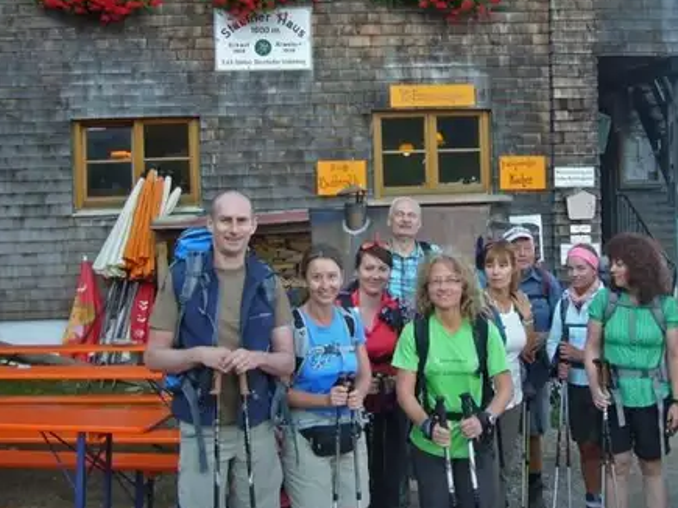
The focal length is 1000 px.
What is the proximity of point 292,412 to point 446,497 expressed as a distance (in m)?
0.80

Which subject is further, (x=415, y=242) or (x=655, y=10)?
(x=655, y=10)

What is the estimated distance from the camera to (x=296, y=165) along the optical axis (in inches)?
461

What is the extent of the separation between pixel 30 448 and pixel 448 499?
174 inches

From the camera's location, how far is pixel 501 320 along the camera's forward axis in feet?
17.3

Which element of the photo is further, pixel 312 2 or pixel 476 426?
pixel 312 2

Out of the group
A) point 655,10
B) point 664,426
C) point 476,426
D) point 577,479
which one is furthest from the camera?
point 655,10

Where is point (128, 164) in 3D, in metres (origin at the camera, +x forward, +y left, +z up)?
(11.92, 2.46, 1.05)

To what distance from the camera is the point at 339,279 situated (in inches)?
176

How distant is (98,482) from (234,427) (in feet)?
11.5

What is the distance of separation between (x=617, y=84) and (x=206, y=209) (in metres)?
6.39

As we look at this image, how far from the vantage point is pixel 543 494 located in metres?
6.63

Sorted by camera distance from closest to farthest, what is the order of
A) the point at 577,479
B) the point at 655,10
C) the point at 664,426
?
the point at 664,426, the point at 577,479, the point at 655,10

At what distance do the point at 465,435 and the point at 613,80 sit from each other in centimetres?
1041

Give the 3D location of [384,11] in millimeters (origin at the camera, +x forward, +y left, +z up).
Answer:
(11714, -535, 2855)

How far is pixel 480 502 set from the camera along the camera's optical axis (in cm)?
447

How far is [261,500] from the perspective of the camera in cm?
419

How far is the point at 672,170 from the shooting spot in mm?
12627

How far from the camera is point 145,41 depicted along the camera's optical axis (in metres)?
11.8

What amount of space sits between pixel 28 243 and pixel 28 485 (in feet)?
16.3

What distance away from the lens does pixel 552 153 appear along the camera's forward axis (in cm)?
1174

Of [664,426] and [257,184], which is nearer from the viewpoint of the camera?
[664,426]

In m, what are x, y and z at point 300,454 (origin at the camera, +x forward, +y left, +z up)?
(4.36, 0.17, -0.87)
